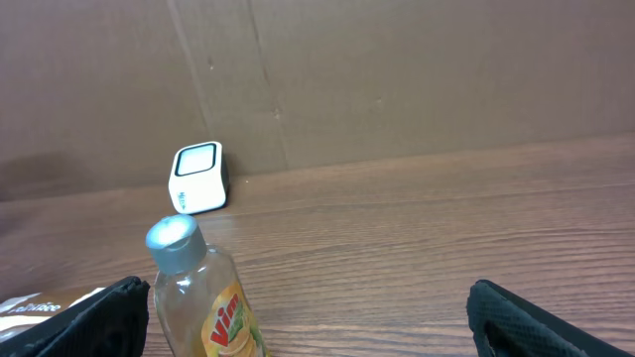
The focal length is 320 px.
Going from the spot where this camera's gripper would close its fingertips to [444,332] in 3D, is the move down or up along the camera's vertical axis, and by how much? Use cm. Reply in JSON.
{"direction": "down", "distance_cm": 9.9}

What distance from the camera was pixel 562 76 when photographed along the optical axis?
50.2 cm

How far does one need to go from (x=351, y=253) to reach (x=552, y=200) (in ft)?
0.888

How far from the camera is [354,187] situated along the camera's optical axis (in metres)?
0.539

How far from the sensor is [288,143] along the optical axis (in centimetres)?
63.2

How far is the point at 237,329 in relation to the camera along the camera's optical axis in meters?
0.221

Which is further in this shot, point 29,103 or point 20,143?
point 20,143

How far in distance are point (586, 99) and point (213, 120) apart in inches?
25.55

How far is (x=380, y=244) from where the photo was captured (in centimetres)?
39.7

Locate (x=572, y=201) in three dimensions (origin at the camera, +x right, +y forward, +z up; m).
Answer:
(0.327, 0.403, -0.031)

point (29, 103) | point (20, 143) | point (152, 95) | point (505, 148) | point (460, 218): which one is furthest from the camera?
point (20, 143)

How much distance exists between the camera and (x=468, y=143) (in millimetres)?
575

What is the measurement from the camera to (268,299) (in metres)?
0.347

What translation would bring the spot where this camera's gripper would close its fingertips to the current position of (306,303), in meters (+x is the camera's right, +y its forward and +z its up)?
(-0.009, 0.238, -0.097)

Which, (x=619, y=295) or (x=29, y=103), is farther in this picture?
(x=29, y=103)

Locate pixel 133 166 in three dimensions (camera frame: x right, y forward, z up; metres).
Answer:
(-0.409, 0.722, 0.025)

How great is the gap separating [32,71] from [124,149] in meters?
0.227

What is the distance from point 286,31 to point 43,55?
497 millimetres

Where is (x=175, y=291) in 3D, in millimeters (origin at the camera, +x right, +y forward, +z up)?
(-85, 195, -69)

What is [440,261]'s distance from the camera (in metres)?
0.353

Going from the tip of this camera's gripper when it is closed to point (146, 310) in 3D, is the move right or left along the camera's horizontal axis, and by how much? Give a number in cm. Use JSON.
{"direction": "left", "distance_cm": 5.0}

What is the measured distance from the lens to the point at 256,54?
0.563m

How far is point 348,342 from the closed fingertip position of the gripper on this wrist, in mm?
222

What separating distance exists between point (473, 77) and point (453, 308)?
15.30 inches

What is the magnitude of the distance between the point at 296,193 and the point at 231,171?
0.642ft

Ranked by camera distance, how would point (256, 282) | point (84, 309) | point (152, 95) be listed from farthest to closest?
point (152, 95) > point (256, 282) > point (84, 309)

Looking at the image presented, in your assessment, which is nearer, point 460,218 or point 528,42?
point 460,218
